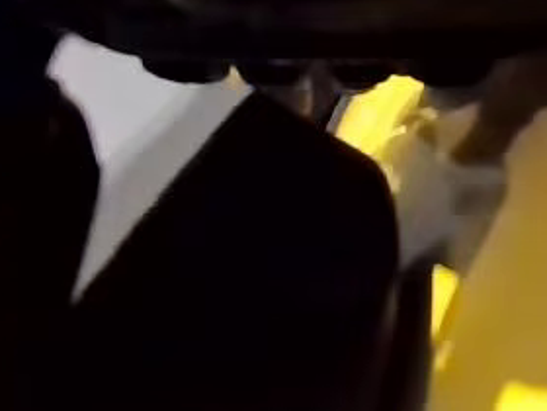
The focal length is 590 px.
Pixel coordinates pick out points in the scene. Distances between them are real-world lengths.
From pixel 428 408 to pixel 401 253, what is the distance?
0.81 inches

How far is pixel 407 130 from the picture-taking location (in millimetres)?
102

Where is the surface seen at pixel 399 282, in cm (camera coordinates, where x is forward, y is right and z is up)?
(7.7, 1.6, -1.0)

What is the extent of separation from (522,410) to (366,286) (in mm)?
22

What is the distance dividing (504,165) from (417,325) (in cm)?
2.7

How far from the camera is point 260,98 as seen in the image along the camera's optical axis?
0.299ft

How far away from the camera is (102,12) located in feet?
0.201

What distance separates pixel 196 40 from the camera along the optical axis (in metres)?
0.066

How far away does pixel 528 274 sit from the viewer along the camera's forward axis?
0.073 meters

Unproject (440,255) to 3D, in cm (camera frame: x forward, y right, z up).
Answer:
(7.6, 2.2, -0.7)

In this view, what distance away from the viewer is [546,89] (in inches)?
3.30

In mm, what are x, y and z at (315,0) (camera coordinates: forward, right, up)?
(60, 4, 21)

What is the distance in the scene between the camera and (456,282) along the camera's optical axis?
73 millimetres

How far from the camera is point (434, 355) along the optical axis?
71 millimetres

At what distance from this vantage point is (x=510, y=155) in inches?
3.25

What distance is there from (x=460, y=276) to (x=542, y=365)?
0.013 meters
